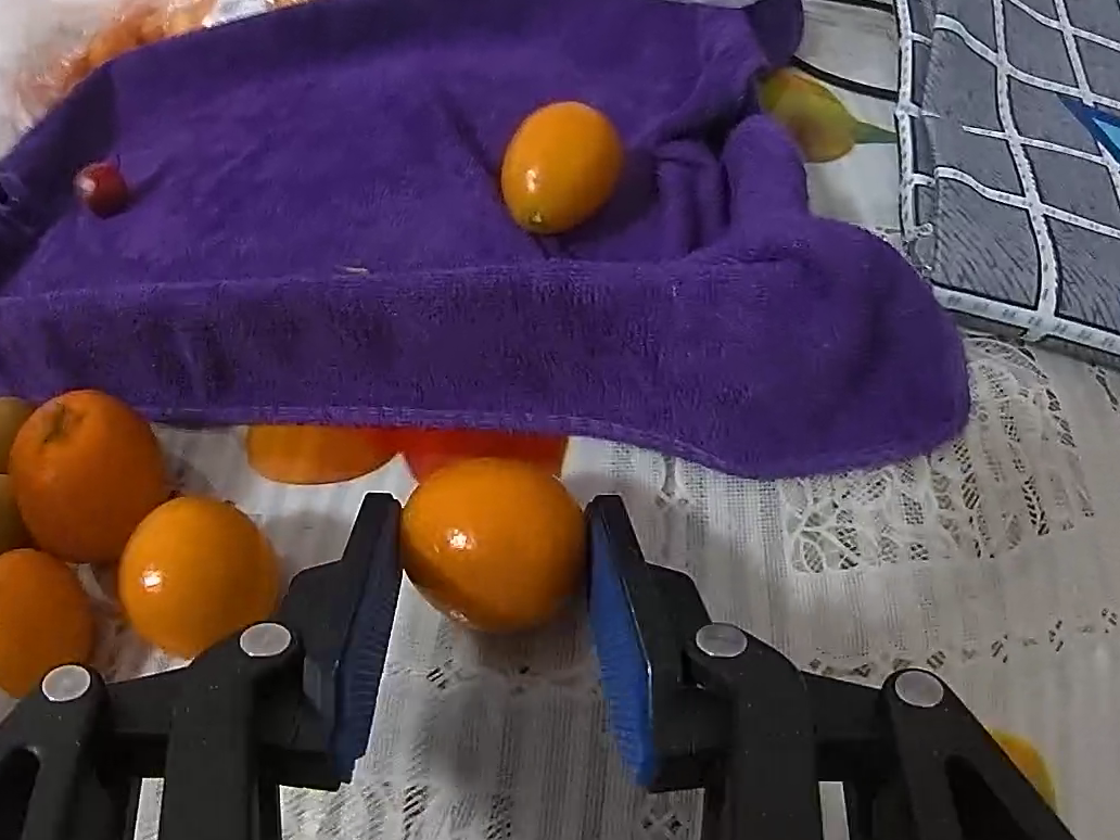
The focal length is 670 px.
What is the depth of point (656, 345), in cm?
12.5
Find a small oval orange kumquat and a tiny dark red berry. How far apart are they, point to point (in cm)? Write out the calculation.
Small oval orange kumquat: pixel (559, 165), depth ≈ 17.2 cm
Tiny dark red berry: pixel (103, 187), depth ≈ 24.5 cm
Gap across the image ≈ 18.4 cm
Depth gap = 24.5 − 17.2 = 7.3 cm
Distance = √(gap across the image² + depth gap²) = √(18.4² + 7.3²) = 19.8 cm
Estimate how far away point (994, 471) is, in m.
0.115
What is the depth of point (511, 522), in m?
0.107
